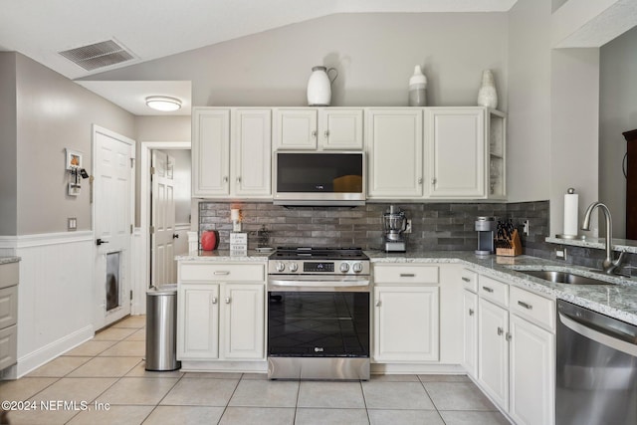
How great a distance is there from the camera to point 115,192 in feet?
13.9

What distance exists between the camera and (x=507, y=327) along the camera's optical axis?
86.5 inches

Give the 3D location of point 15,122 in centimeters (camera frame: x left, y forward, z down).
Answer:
(228, 288, -67)

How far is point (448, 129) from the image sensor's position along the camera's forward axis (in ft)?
10.5

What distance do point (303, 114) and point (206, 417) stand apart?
2.31 meters

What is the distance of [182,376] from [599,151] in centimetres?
378

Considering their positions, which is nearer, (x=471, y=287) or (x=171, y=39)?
(x=471, y=287)

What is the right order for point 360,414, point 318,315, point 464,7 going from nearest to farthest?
point 360,414 → point 318,315 → point 464,7

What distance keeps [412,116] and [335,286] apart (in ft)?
5.04

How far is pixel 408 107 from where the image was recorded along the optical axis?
126 inches

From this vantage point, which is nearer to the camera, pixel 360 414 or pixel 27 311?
pixel 360 414

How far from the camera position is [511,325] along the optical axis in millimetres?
2156

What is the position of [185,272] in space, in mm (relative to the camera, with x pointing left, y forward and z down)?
(1015, 2930, 456)

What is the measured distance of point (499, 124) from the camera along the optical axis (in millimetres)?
3344

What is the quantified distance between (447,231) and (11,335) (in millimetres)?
3573

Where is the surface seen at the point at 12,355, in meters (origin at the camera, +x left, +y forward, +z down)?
(2.23, 2.79, 1.04)

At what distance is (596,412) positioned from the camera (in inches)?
58.2

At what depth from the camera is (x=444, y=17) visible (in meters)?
3.50

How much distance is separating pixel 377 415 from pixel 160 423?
1.30 m

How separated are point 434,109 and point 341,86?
0.86 meters

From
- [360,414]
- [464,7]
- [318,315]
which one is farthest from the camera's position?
[464,7]

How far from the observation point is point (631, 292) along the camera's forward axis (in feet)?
5.67

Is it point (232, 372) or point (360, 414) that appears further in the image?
point (232, 372)
